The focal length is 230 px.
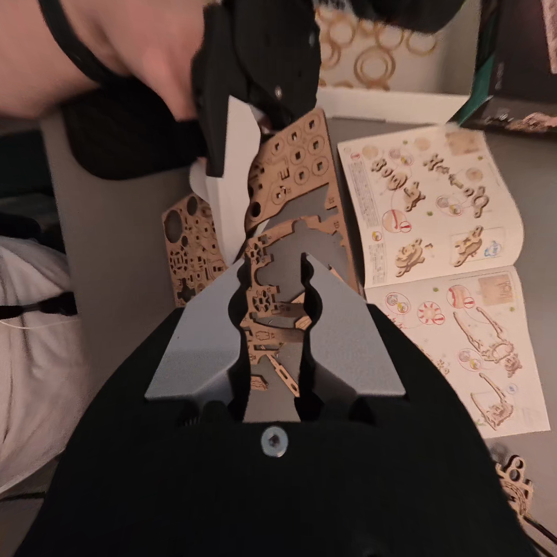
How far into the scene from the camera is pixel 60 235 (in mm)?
400

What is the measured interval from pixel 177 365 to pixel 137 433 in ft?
0.062

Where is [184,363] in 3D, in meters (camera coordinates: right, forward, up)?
(-0.029, 0.071, -0.026)

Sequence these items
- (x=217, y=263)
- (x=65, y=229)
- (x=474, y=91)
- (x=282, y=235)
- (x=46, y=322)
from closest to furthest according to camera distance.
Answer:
1. (x=282, y=235)
2. (x=217, y=263)
3. (x=474, y=91)
4. (x=65, y=229)
5. (x=46, y=322)

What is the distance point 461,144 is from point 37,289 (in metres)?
0.498

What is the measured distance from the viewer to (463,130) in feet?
0.753

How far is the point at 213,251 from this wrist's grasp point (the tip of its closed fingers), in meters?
0.062

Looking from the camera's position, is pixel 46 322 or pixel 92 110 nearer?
pixel 92 110

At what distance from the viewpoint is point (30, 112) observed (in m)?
0.231

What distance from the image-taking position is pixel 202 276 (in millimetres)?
198

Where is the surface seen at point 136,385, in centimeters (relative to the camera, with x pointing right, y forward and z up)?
(-4.0, 6.5, -3.0)

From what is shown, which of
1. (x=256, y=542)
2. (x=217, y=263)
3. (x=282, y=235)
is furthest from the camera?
(x=217, y=263)

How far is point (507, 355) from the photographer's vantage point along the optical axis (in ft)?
0.715

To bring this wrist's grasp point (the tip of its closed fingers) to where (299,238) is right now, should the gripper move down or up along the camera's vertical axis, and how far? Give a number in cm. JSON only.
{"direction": "up", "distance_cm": 2.6}

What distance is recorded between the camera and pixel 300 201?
9.17 inches

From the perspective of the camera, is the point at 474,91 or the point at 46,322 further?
the point at 46,322

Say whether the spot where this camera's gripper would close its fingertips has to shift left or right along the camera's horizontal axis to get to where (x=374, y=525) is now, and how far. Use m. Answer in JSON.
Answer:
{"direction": "right", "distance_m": 0.018}

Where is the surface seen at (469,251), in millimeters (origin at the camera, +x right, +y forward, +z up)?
(173, 212, 25)

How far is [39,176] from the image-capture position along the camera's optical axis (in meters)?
0.359

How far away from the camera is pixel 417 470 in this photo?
0.046 meters

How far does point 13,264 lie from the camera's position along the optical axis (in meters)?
0.277

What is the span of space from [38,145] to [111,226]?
0.276 m

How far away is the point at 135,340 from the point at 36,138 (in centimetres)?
38.3

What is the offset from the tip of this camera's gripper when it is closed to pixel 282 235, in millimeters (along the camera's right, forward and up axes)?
(5, 1, 15)

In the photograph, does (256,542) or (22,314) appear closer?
(256,542)

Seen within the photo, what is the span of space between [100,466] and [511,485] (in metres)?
0.314

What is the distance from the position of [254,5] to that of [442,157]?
204 mm
